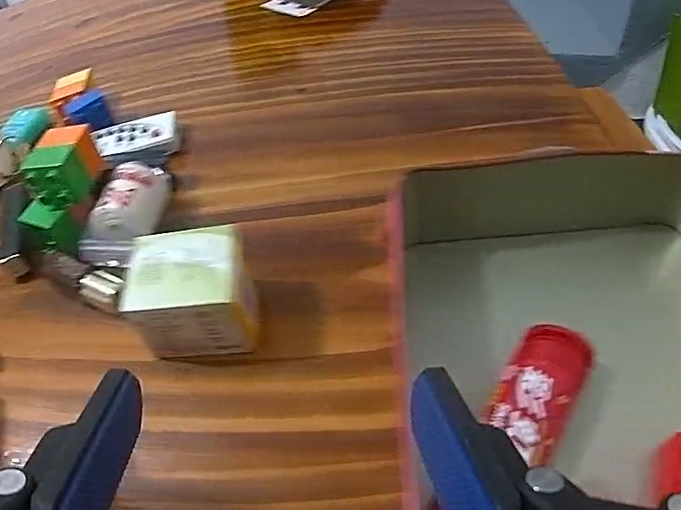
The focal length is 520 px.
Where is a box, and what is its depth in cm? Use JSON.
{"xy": [189, 294], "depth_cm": 21.6}
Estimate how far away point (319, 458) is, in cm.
20.4
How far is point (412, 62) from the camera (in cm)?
38.2
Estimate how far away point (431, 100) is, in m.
0.346
